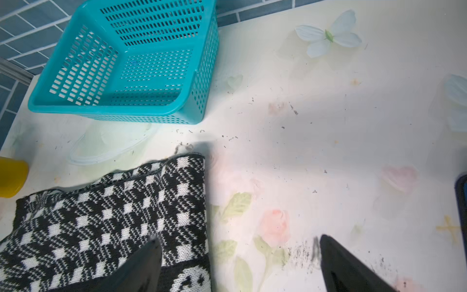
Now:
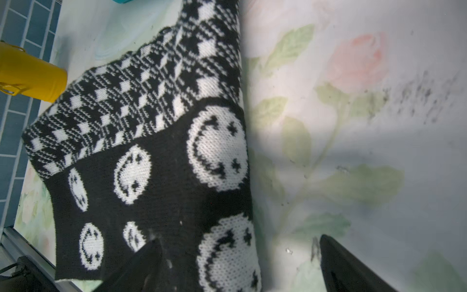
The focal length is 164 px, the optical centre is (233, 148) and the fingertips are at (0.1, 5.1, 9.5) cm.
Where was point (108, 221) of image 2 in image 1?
out of view
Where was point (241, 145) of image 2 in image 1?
[207, 288]
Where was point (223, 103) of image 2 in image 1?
[195, 263]
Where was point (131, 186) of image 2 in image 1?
out of view
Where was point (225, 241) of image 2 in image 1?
out of view
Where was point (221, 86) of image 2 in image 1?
[193, 250]
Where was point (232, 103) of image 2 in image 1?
[200, 258]
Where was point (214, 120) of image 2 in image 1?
[188, 280]
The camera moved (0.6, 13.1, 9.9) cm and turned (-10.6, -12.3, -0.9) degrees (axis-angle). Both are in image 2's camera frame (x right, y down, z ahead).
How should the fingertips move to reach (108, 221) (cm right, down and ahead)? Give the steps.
Match in image 1: out of view, so can't triangulate
Estimated depth: about 22.4 cm
Right of the camera: about -17.2 cm
Down from the camera: about 9.3 cm
Offset = (right, down, depth) - fingertips = (-17.2, 9.3, 22.4) - (0.1, 5.1, 9.5) = (-17.3, 4.2, 12.9) cm
Between the fingers? no
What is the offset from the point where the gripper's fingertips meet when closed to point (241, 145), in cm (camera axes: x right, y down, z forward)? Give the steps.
Match in image 1: (207, 288)
Lens distortion: small, but non-square pixels can throw off triangulation
Estimated depth: about 14.3 cm
Right of the camera = (x - centre x) * depth / focal length = (241 - 233) * 14.3 / 164 = 0.7 cm
Down from the camera = (y - centre y) * depth / focal length = (145 - 148) * 14.3 / 164 = -0.3 cm
Offset = (right, down, depth) - fingertips = (0.7, -0.3, 14.3) - (0.1, 5.1, 9.5) = (0.6, -5.4, 4.8) cm
Between the fingers? no
